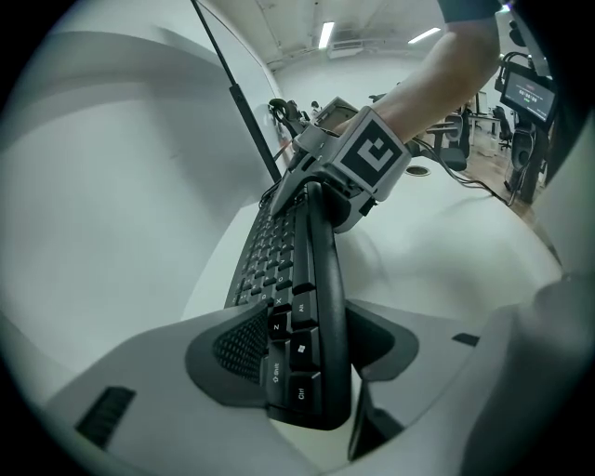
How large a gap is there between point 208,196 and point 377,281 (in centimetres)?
65.5

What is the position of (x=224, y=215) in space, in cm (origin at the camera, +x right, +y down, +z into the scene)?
(-35.0, -10.0, 61.1)

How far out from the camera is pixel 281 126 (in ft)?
2.695

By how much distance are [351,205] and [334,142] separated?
0.064 metres

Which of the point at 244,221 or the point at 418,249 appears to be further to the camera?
the point at 244,221

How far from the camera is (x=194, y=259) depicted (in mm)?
421

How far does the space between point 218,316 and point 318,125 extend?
0.206 m

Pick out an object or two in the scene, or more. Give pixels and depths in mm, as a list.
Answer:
- keyboard [322,271]: 115 mm

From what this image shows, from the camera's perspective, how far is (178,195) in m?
0.395

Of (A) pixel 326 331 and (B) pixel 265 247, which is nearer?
(A) pixel 326 331

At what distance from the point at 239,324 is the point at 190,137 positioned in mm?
749

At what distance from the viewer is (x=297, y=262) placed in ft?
0.414

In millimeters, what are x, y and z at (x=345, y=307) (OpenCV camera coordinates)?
(36, 55, 99)

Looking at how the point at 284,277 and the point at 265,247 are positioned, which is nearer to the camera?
the point at 284,277

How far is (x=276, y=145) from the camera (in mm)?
624

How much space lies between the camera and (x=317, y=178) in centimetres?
17.0

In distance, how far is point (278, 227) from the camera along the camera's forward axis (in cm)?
17.9

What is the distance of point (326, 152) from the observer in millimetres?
112
